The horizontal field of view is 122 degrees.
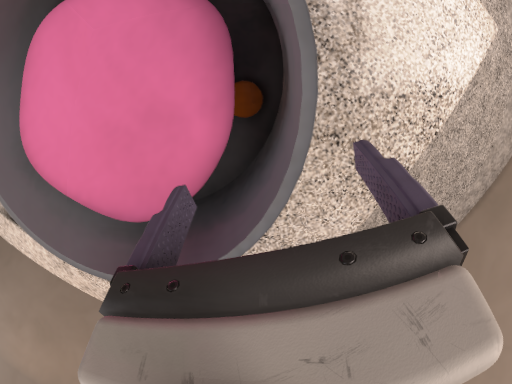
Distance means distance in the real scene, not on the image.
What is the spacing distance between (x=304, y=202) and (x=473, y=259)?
173.5cm

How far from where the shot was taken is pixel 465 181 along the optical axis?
1260 mm

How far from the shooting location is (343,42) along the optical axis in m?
0.336

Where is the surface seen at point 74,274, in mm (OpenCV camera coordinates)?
(-732, 333, 735)

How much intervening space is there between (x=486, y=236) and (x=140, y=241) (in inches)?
82.24

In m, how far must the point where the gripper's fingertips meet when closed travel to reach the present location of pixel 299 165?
0.080

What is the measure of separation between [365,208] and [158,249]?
51.5 centimetres

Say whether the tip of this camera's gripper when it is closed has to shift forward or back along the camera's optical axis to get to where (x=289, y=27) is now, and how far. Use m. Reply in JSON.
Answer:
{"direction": "forward", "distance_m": 0.039}

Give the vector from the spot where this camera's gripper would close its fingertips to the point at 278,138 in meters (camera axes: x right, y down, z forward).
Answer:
(0.023, -0.065, 0.178)

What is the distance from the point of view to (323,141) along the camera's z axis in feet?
1.446

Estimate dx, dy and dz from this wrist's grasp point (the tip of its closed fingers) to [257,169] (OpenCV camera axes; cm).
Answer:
(-0.6, -2.7, 24.3)

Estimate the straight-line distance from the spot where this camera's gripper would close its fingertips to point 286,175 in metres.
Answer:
0.085

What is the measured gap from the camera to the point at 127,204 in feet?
1.153

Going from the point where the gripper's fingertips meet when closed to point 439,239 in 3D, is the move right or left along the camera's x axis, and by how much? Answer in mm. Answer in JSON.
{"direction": "right", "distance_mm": 39}

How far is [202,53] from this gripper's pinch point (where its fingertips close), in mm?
186

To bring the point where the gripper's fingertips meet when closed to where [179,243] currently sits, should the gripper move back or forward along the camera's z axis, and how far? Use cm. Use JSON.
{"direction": "back", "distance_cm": 2.1}

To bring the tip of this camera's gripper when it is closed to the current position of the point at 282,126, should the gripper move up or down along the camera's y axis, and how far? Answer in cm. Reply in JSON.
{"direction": "up", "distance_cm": 8.0}

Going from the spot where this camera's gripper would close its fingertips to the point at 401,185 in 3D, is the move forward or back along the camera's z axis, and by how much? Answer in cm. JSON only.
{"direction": "back", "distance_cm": 6.3}

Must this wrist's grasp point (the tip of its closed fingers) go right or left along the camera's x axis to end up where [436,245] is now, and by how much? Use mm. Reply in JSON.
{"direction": "right", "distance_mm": 37}

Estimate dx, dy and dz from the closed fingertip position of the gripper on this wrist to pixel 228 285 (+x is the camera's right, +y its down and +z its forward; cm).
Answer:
(-1.6, 3.5, -9.1)
